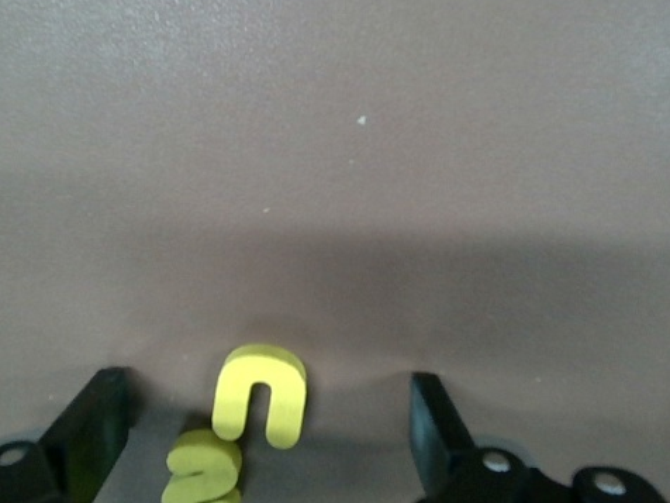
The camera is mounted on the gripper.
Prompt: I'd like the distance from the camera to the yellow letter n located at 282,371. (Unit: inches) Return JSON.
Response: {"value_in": 5.6}

